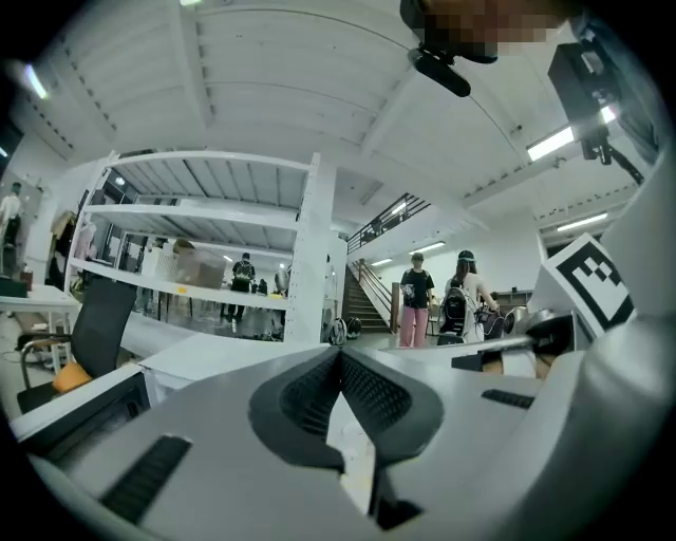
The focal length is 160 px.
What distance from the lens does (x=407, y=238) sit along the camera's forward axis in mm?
4229

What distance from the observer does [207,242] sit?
1.155m

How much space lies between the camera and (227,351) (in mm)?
323

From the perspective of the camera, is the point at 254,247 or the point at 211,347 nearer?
the point at 211,347

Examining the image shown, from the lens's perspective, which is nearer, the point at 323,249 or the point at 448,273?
the point at 323,249

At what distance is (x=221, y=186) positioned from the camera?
3.492ft

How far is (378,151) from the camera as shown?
5.588 feet

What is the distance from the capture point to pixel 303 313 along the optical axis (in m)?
1.187

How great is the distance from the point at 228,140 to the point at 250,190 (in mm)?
995

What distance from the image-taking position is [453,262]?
348.2 centimetres

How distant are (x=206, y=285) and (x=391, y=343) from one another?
2910mm

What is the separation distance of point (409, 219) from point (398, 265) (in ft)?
6.667

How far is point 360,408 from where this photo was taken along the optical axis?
3.13 inches

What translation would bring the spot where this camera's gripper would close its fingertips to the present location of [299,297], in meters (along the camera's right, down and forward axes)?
(-0.301, 0.146, 1.089)

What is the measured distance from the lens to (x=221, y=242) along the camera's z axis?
1195mm

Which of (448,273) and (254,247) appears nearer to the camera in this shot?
(254,247)

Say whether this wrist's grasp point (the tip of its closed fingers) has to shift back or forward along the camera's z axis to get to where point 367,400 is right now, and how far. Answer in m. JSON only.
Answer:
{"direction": "back", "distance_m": 0.033}

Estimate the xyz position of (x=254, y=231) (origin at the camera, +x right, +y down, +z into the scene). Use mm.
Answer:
(-560, -265, 986)

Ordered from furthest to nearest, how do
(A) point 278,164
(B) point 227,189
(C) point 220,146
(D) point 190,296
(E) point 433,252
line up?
(E) point 433,252
(C) point 220,146
(B) point 227,189
(A) point 278,164
(D) point 190,296

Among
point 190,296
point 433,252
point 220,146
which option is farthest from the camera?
point 433,252

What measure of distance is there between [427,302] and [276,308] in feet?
7.412

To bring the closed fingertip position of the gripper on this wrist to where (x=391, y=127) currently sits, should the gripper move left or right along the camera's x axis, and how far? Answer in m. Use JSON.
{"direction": "right", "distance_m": 0.573}

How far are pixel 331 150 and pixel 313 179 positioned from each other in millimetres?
1050

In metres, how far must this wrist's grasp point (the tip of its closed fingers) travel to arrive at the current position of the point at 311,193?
0.936

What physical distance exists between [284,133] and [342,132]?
65.6 cm

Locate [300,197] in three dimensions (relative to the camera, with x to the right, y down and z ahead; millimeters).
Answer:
(-307, -618, 1239)

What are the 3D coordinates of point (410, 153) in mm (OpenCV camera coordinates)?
(911, -1480, 1641)
